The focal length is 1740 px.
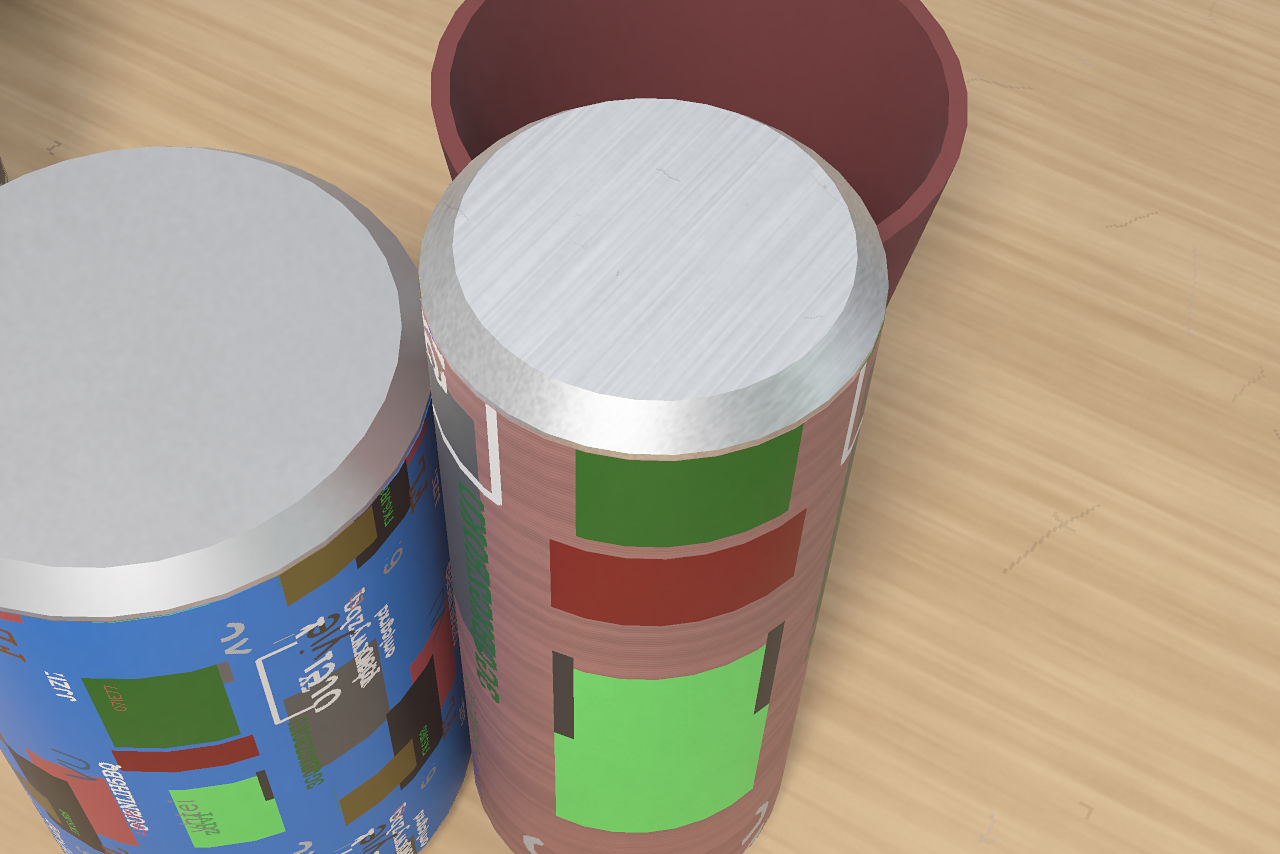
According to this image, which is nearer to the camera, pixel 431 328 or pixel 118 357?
pixel 431 328

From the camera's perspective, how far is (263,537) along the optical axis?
0.199m

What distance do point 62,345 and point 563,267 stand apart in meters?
0.066

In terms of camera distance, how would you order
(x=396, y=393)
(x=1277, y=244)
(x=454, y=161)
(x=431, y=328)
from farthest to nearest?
(x=1277, y=244) → (x=454, y=161) → (x=396, y=393) → (x=431, y=328)

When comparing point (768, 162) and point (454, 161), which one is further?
point (454, 161)

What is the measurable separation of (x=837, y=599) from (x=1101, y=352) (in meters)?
0.084

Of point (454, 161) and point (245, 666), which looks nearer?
point (245, 666)

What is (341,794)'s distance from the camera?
9.84 inches

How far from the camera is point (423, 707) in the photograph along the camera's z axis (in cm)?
25.5

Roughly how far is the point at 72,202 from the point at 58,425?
0.036 m

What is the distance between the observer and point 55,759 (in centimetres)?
23.1

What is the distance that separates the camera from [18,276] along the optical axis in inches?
8.62

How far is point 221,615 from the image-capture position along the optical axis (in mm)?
201

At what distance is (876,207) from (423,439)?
126 millimetres

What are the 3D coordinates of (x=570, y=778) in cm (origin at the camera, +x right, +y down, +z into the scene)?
(-1.0, 5.0, 24.9)

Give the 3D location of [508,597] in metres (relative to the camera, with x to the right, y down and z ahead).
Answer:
(-0.016, 0.021, 0.217)

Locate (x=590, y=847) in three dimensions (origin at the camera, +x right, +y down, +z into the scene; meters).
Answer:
(-0.008, 0.064, 0.267)

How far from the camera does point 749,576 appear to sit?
8.13 inches

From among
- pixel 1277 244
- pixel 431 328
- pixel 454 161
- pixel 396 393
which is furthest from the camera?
pixel 1277 244

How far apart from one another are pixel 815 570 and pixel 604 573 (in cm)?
3.4

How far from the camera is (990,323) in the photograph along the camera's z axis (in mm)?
362

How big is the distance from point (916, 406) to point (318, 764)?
0.157 meters

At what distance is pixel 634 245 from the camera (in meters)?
0.193
